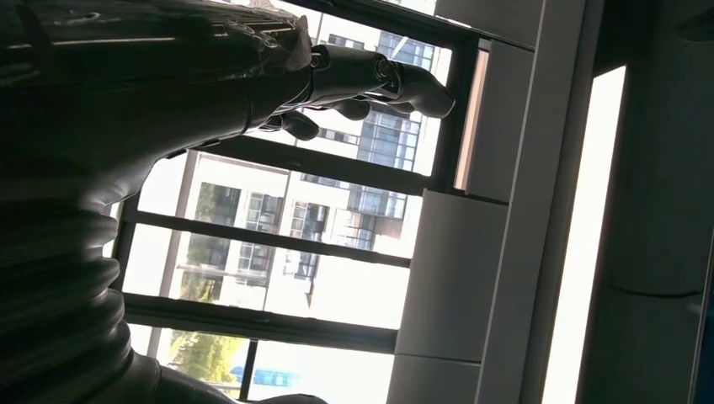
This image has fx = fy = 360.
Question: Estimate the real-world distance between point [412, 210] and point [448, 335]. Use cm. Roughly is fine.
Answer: 79

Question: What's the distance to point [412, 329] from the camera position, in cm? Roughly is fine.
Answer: 217

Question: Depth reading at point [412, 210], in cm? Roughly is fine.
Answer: 235

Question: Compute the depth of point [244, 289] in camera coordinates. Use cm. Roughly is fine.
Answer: 223

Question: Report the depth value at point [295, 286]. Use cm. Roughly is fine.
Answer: 226

